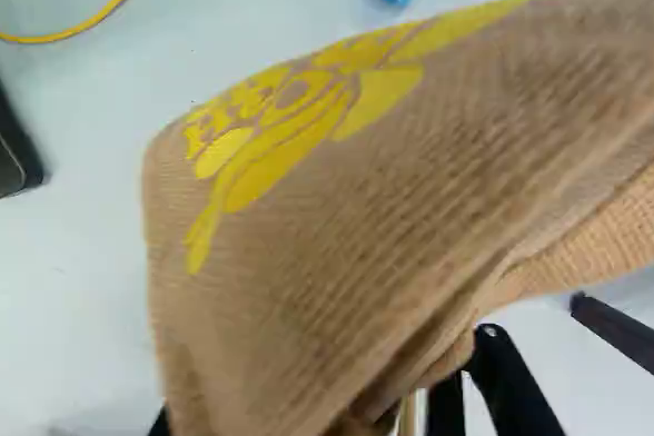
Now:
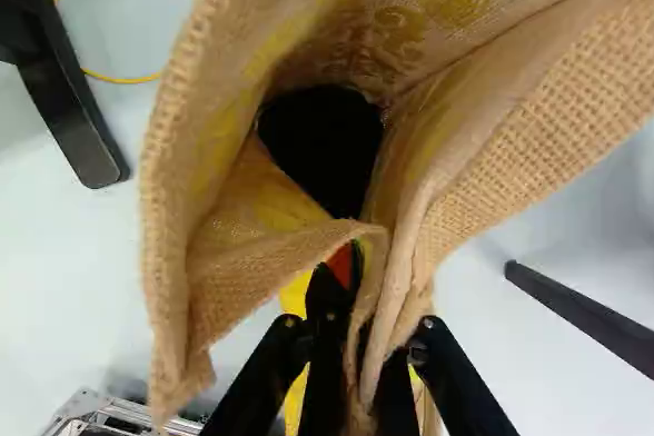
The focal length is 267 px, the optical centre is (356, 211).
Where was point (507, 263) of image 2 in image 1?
[574, 296]
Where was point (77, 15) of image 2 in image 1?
out of view
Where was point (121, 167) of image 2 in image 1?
[30, 167]
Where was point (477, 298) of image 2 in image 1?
[530, 341]
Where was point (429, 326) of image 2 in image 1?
on the gripper
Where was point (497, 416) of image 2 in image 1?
on the gripper
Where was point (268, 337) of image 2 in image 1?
on the gripper
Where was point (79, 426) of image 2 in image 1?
out of view
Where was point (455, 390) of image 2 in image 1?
on the gripper
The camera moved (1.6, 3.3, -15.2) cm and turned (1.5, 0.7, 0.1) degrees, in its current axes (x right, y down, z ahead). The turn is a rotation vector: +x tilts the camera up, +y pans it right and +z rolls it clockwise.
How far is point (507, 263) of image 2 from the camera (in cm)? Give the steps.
Same point in image 1: (574, 296)
Lens distortion: small
Corrected for the turn = (574, 296) rotated by (-1.5, -0.7, -0.1) degrees = (571, 303)
Disparity in x = 571 - 507 = 64 px
Pixels from centre = 571 - 356 = 215 px
Depth = (focal length * move right - pixels from centre * move ahead) / disparity = (267 * 1.6 - 215 * (-15.2)) / 64 = (427.2 - (-3268)) / 64 = 3695.2 / 64 = 57.7 cm
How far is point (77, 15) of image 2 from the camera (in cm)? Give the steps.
Same point in image 1: out of view, so can't triangulate
Depth: about 40.0 cm
